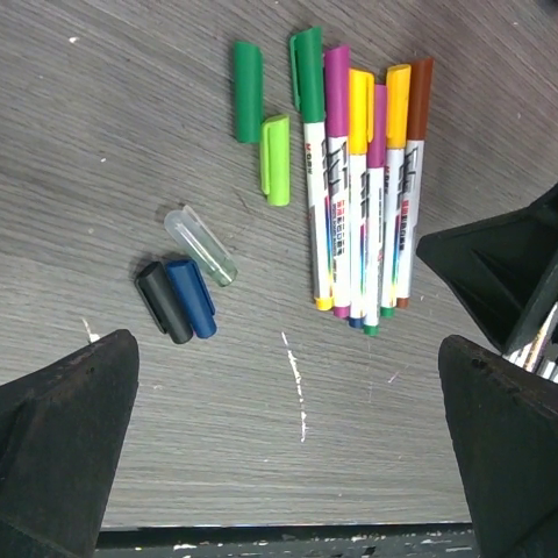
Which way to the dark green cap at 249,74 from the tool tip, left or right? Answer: left
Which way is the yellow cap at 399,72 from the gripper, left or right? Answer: right
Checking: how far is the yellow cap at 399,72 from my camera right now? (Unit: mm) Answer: 251
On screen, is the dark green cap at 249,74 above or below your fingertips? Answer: above
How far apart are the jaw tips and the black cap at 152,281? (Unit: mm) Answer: 97
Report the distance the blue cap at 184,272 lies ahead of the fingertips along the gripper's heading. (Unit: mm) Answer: 67
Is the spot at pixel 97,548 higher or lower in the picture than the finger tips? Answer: lower
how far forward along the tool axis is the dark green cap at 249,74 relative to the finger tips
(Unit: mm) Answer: 124
